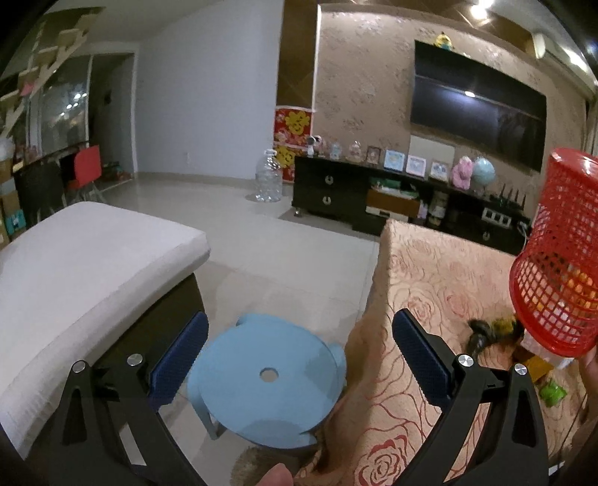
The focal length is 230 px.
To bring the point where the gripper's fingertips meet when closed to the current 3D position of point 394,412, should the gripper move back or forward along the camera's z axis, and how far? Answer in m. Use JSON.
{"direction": "forward", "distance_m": 0.068}

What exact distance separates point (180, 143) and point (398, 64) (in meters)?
2.391

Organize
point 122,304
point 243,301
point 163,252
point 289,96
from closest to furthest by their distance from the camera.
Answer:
point 122,304, point 163,252, point 243,301, point 289,96

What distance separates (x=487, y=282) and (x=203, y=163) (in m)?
2.592

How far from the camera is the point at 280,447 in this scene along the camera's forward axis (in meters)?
0.240

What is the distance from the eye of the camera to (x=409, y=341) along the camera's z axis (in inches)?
3.53

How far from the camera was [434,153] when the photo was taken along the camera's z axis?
4.681ft

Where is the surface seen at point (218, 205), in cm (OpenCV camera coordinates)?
(-66.1, -35.1, 178.6)

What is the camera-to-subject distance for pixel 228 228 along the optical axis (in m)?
1.449

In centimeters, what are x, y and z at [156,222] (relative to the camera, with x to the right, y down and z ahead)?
(-35.8, -6.7, 50.1)

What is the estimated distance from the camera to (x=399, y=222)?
0.678 meters

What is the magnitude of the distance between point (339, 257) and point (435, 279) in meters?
0.812

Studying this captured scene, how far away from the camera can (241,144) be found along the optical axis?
6.607 ft

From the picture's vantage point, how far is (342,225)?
158.5 cm

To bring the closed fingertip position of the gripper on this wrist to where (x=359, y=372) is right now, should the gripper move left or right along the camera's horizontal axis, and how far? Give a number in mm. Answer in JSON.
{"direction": "right", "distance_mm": 94}

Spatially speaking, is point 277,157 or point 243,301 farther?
point 277,157

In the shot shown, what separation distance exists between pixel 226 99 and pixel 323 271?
1907mm

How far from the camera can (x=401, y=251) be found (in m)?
0.521

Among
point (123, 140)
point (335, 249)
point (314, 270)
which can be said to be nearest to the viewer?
point (314, 270)

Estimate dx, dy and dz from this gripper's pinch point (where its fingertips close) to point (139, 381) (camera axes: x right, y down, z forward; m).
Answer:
(-0.051, 0.008, -0.079)

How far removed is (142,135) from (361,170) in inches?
118.03

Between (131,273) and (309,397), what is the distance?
0.375m

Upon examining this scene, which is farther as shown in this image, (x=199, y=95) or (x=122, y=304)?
(x=199, y=95)

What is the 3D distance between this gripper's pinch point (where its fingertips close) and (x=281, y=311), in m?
0.775

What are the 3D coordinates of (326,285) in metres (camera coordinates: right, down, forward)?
(0.121, 0.164, 1.027)

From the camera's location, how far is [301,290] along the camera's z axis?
0.987 meters

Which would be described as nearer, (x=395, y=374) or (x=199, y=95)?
(x=395, y=374)
